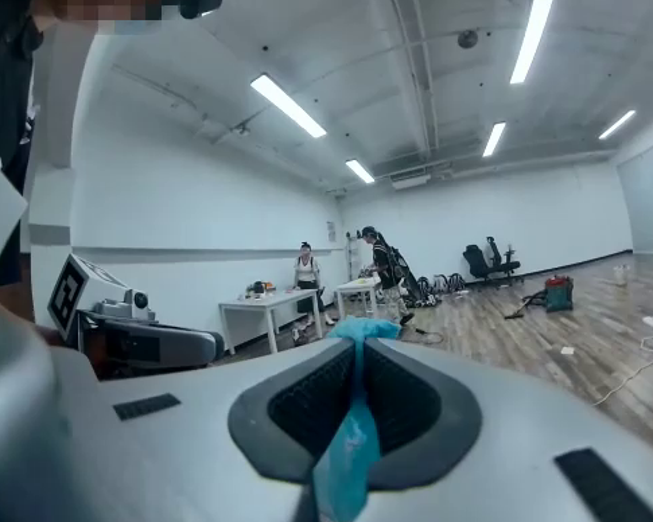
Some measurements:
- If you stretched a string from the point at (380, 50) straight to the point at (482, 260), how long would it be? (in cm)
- Close to 462.7 cm.
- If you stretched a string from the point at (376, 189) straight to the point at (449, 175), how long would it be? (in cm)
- Close to 203.1 cm.
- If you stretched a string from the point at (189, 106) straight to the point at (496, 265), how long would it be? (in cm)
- Close to 623.0 cm.
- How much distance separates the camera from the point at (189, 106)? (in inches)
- 73.6 in from the camera.
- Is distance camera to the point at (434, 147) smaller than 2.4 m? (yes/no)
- no
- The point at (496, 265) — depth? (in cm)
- Depth: 369.8 cm.
